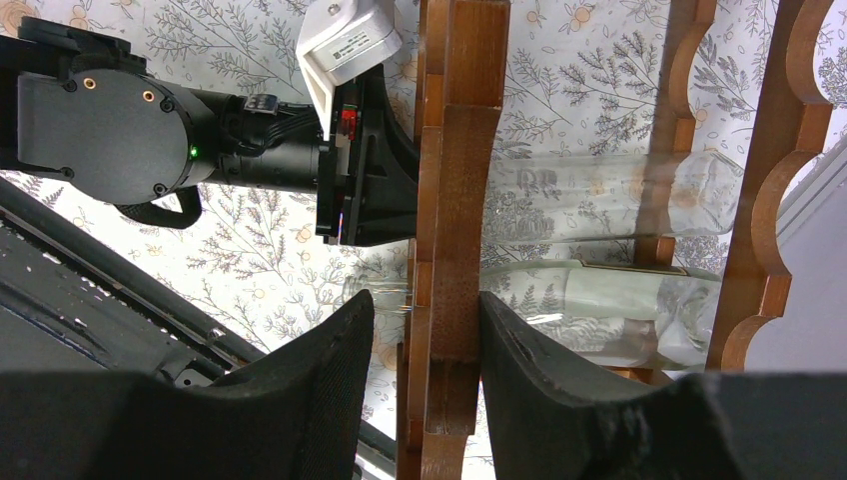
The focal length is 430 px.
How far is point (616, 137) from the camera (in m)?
0.38
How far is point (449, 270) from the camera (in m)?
0.14
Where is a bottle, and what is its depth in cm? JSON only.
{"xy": [574, 199], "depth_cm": 38.9}
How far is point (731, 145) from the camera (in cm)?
38.8
